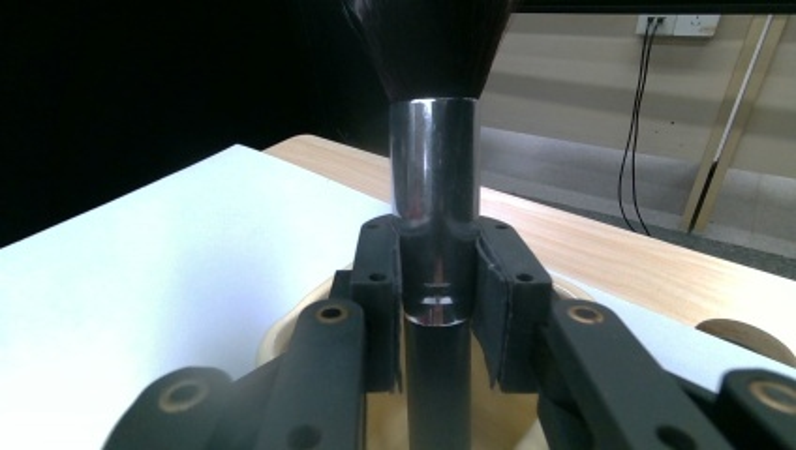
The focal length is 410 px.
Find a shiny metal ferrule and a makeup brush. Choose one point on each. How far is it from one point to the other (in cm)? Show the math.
Shiny metal ferrule: at (432, 122), depth ≈ 8.2 cm
Makeup brush: at (432, 38), depth ≈ 7.6 cm
Offset across the image ≈ 1.5 cm
Depth offset = 8.2 − 7.6 = 0.6 cm
Distance = √(offset across the image² + depth offset²) = √(1.5² + 0.6²) = 1.6 cm
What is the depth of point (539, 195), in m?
1.553
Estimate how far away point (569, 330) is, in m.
0.065
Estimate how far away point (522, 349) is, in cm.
7.7
